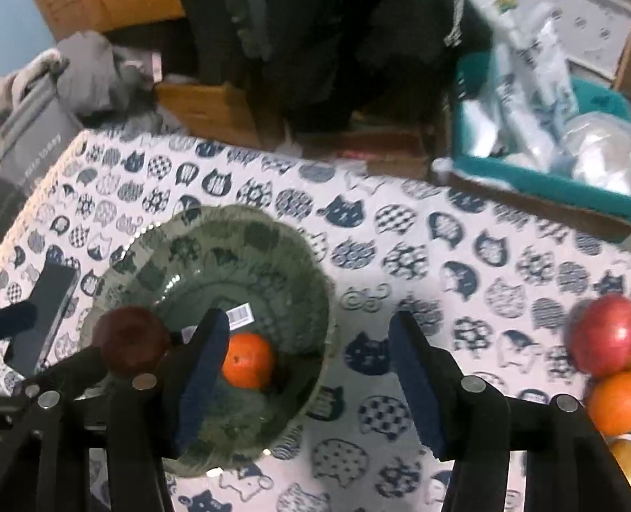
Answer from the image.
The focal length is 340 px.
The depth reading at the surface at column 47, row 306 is 13 in.
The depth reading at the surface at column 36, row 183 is 18 in.
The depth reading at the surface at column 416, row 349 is 4 in.
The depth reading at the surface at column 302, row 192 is 14 in.
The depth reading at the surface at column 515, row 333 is 10 in.
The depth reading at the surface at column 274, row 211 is 14 in.
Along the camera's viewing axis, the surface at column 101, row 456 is 9 in out.
